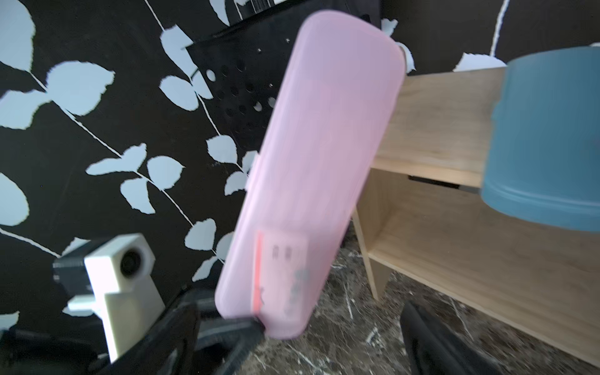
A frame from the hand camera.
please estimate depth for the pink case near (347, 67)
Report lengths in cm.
~11 cm
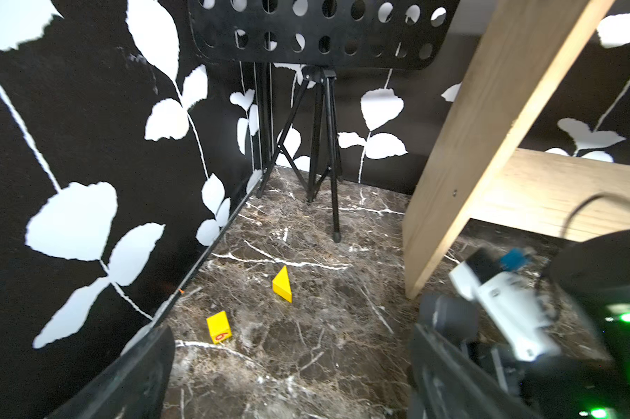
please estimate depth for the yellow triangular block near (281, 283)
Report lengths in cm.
~42 cm
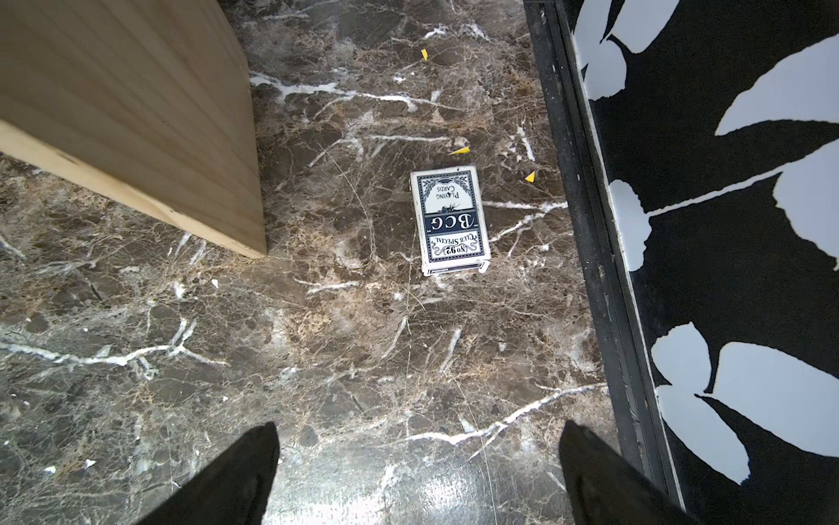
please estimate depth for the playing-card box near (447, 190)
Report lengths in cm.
~29 cm
